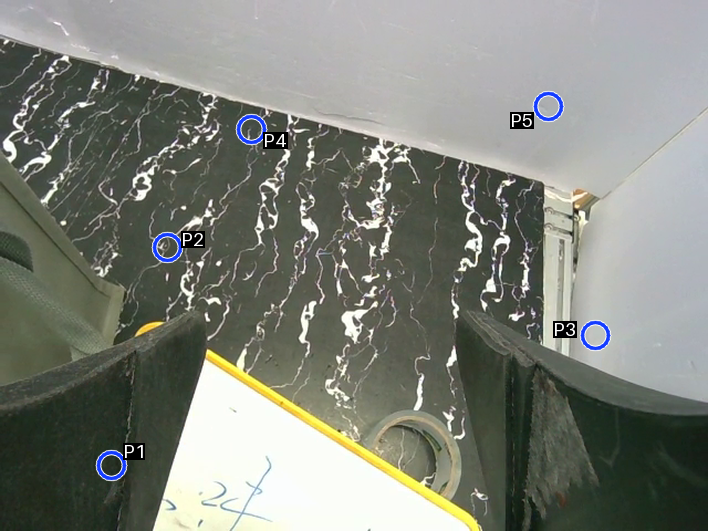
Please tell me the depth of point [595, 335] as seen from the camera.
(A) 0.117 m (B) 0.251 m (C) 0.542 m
(C) 0.542 m
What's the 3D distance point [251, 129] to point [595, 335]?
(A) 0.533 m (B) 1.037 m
(A) 0.533 m
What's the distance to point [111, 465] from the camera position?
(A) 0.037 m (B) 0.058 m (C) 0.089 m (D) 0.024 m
(C) 0.089 m
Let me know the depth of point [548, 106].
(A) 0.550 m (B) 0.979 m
(A) 0.550 m
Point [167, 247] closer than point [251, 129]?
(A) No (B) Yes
(B) Yes
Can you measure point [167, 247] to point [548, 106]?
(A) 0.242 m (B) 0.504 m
(B) 0.504 m
